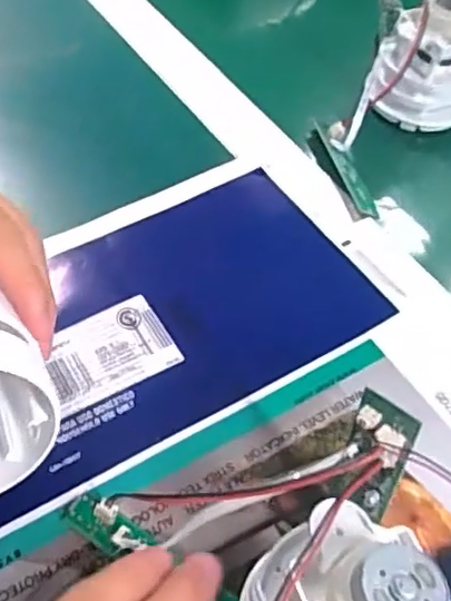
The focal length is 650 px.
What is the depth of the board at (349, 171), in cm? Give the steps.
Opposite edges: (319, 126), (369, 217)
Actual size ≈ 6.2 cm
Apparent size = sqrt((369 - 319)^2 + (217 - 126)^2) = 104 px
Distance = focal length * actual size / apparent size = 650 * 6.2 / 104 = 38.8 cm
